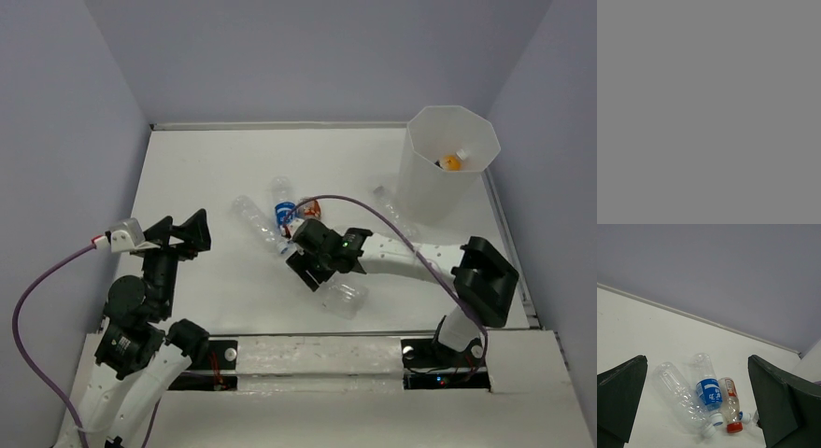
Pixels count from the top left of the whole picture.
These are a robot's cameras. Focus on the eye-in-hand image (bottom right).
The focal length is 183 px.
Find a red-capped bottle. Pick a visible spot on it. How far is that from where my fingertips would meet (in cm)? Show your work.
Where the fingertips would meet: at (697, 358), depth: about 14.9 cm
Red-capped bottle: at (731, 403), depth: about 50.1 cm
Forward = object depth - fingertip depth = 50.1 - 14.9 = 35.2 cm
Right of the fingertips: about 7.9 cm
Down from the fingertips: about 16.2 cm
Straight-line distance = sqrt(forward^2 + right^2 + down^2) = sqrt(35.2^2 + 7.9^2 + 16.2^2) = 39.5 cm
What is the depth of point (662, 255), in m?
0.64
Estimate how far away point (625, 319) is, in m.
0.60
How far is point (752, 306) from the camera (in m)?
0.82
